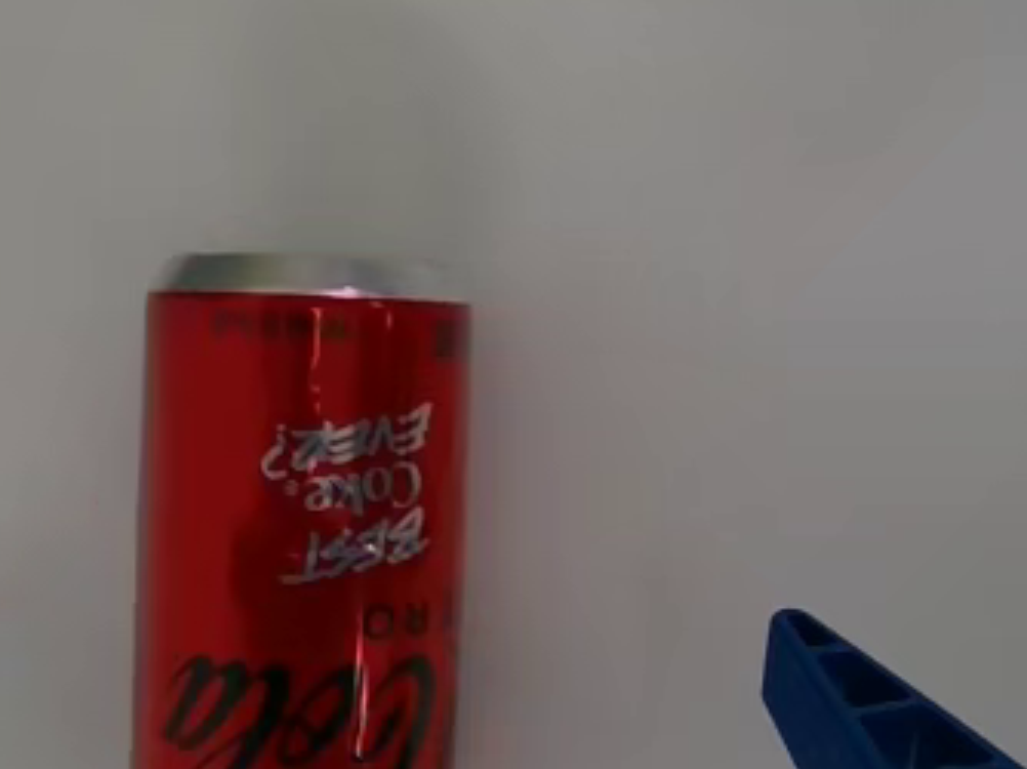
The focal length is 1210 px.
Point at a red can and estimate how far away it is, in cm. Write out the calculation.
Position in the image: (299, 509)
Opposite edges: (140, 608), (457, 620)
Span in the image = √((457 − 140)² + (620 − 608)²) = 317 px
Physical span ≈ 4.8 cm
Distance from the camera = focal length × physical span / span in the image = 1210 × 4.8 / 317 = 18.3 cm
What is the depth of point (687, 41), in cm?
20.4
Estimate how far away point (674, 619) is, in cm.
20.3
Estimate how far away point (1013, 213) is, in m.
0.189
